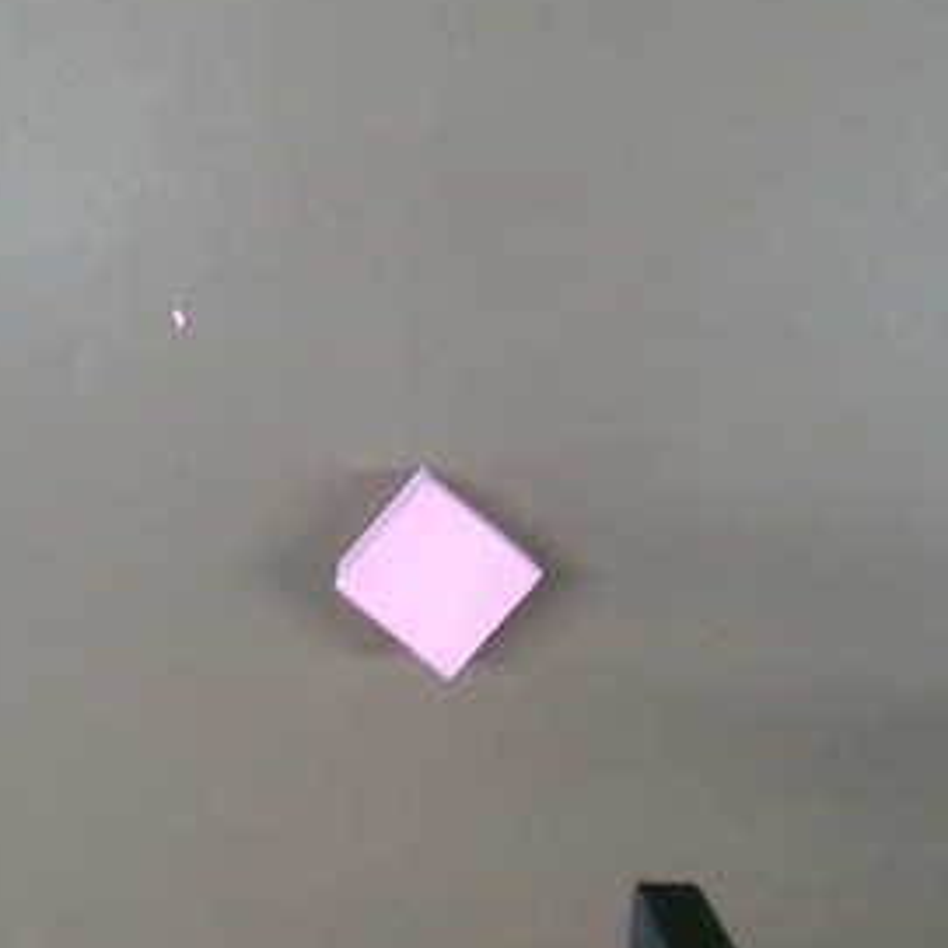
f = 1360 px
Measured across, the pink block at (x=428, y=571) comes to 6.5cm.
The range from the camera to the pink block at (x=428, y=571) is 56.1cm.
